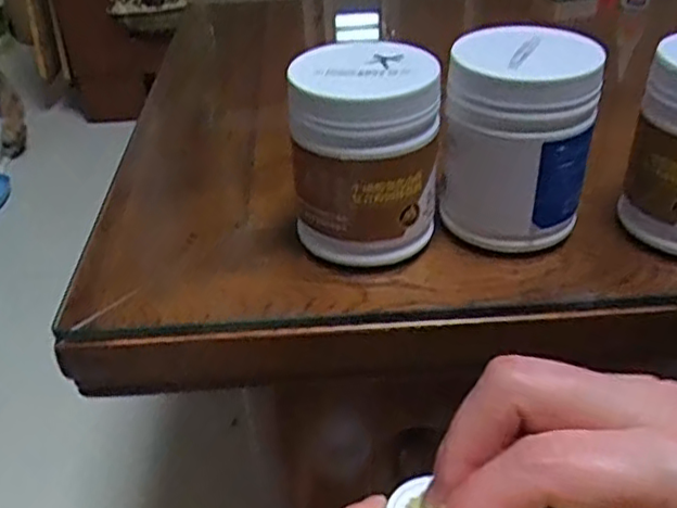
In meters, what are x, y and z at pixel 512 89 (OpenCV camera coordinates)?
(0.091, -0.086, 0.368)

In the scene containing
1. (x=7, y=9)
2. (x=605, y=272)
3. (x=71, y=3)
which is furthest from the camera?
(x=7, y=9)

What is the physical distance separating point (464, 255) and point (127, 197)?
247 mm

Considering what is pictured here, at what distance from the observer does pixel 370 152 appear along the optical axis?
15.25 inches

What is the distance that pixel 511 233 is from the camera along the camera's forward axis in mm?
435

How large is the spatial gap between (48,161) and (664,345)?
1.509 m

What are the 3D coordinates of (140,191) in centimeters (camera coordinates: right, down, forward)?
(-14.6, -4.6, 52.1)

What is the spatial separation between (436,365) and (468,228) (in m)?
0.089

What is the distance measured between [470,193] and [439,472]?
0.243 m

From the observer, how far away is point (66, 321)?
1.396 feet

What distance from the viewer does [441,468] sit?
8.57 inches

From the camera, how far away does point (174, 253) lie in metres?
0.463

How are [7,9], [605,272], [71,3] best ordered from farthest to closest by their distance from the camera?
[7,9] → [71,3] → [605,272]

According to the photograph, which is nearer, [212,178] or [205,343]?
[205,343]

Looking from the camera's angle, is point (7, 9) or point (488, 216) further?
point (7, 9)

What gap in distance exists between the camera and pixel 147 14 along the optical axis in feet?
5.048

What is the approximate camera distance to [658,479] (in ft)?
0.606

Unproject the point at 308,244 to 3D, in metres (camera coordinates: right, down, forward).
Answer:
(-0.019, -0.006, 0.448)

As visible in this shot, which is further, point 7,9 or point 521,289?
point 7,9

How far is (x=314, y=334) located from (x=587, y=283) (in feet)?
0.542

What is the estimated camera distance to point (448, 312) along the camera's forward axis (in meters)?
0.405

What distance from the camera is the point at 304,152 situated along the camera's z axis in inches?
16.02

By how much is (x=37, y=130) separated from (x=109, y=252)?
1343 millimetres
